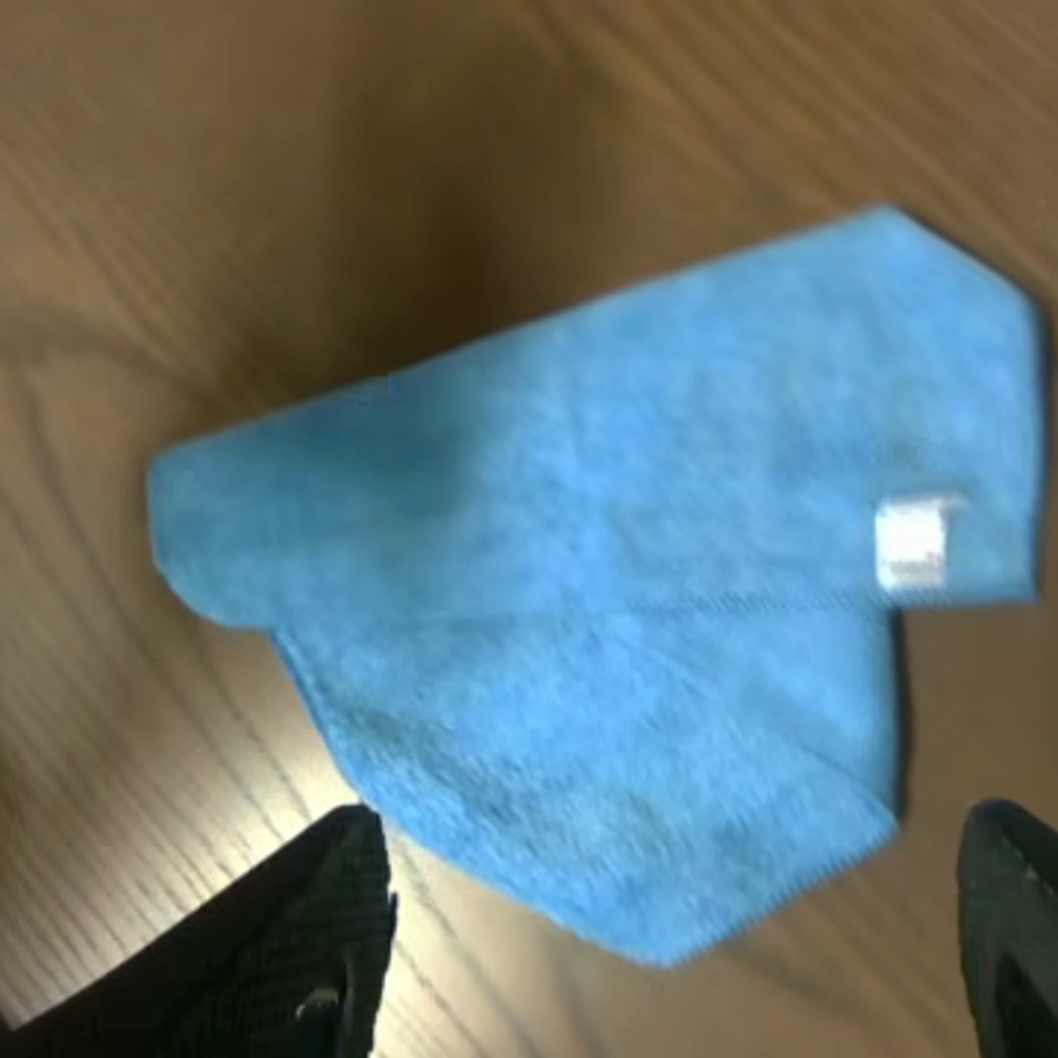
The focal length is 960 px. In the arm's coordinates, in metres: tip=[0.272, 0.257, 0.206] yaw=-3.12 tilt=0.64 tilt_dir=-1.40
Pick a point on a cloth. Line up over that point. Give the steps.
Cloth: at (542, 539)
Spot straight below the gripper: (737, 772)
Gap right in the picture ≈ -0.065 m
Gap up in the picture ≈ 0.076 m
Picture right, in the arm's axes = (cos(yaw), sin(yaw)) = (cos(-3.12), sin(-3.12)) = (-1.000, -0.022)
Picture up, in the arm's axes = (-sin(yaw), cos(yaw)) = (0.022, -1.000)
Move = gap right × picture right + gap up × picture up = -0.065 × (-1.000, -0.022) + 0.076 × (0.022, -1.000) = (0.067, -0.075) m
New position = tip + move = (0.272, 0.257) + (0.067, -0.075) = (0.339, 0.182) m
Length of the move = √(0.067² + (-0.075)²) = 0.101 m
Lined up before the move (within 0.02 m)? 0.101 ≥ 0.02, so no
